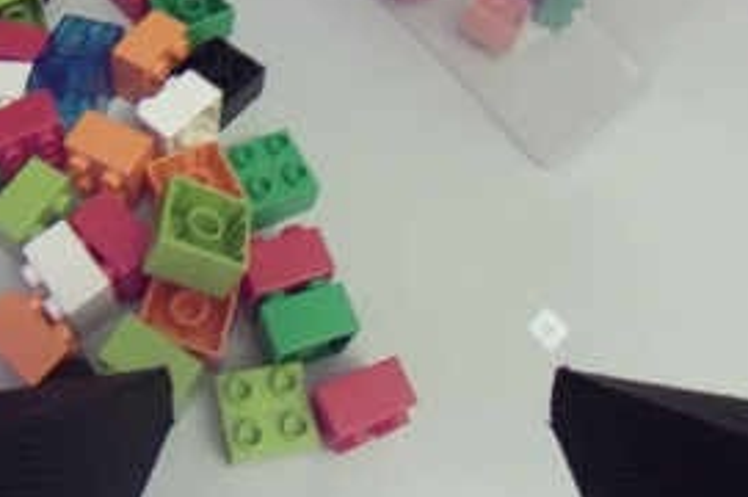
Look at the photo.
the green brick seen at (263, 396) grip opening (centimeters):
3
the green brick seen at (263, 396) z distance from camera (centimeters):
21
